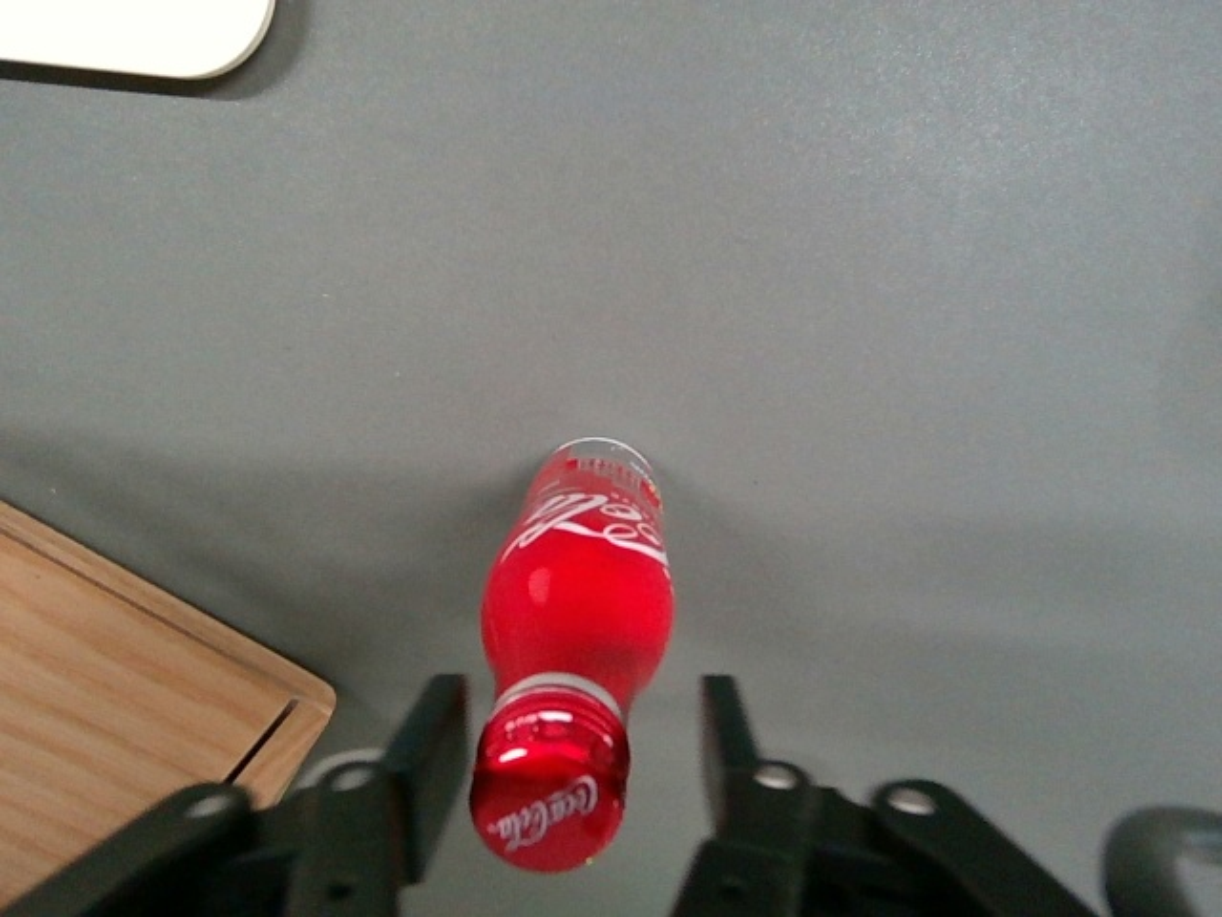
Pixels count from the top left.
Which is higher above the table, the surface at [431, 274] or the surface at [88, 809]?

surface at [88, 809]

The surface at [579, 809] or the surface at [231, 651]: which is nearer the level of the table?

surface at [231, 651]

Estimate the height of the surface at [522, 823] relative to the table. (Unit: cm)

18.8

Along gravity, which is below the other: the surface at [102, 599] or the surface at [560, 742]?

surface at [102, 599]

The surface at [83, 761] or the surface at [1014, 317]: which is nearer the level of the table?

surface at [1014, 317]

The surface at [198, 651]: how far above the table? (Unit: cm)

3.1

